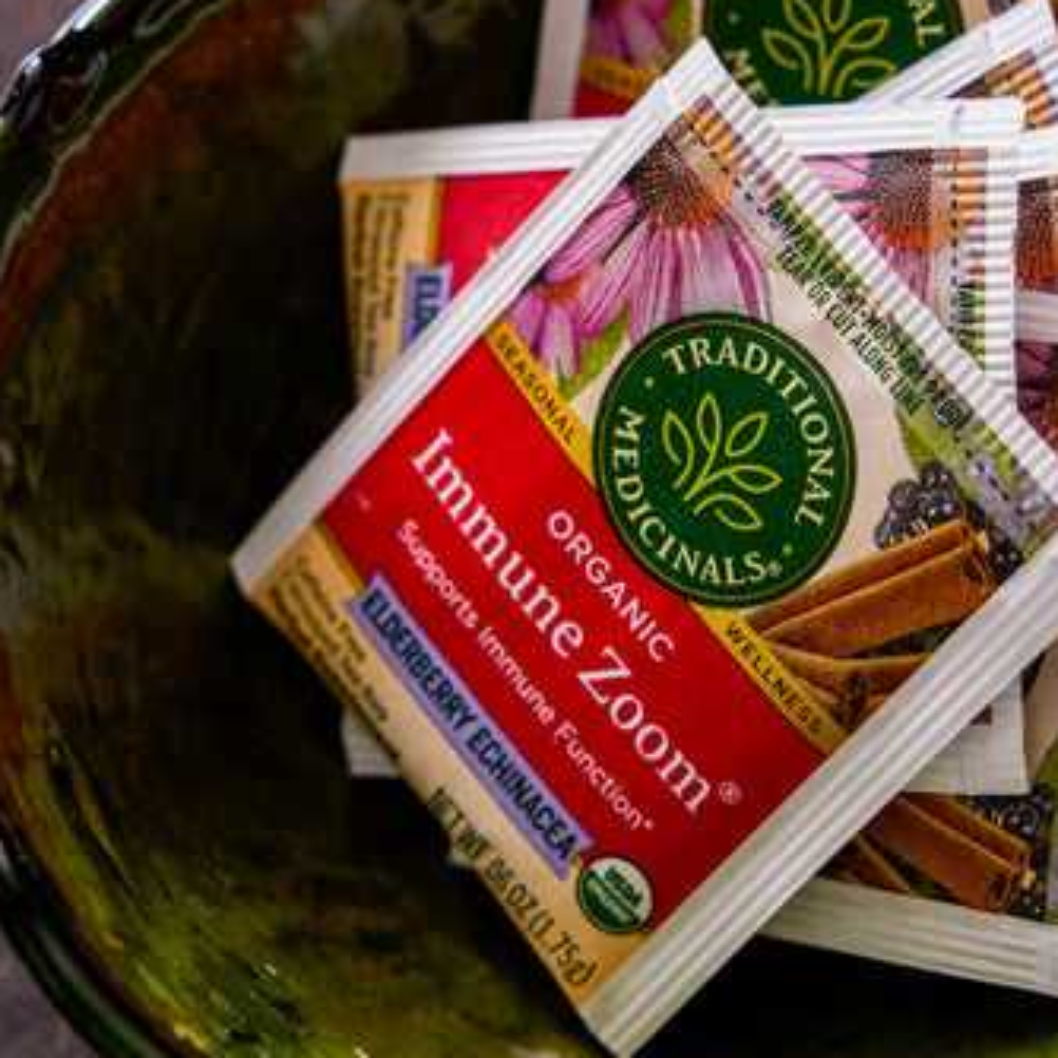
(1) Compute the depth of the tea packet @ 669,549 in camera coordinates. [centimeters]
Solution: I'd say 19.7 cm.
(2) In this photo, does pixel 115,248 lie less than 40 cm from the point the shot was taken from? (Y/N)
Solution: Y
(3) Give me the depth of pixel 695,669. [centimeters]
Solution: 19.6 cm from the camera.
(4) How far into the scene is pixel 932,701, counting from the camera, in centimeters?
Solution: Approximately 19.4 cm.
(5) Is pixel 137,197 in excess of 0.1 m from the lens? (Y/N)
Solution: Y
